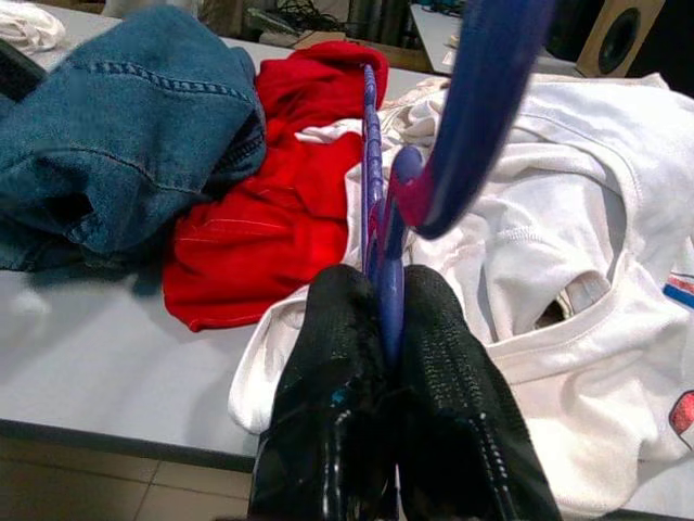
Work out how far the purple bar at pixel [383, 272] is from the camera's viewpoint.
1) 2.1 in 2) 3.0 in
2
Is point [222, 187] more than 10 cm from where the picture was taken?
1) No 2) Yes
2
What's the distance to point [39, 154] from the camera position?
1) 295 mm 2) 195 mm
2
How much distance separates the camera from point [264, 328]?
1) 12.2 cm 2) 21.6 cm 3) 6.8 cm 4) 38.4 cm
2
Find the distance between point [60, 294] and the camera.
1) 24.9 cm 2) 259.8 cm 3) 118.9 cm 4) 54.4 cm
1
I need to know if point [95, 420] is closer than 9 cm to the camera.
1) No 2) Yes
1
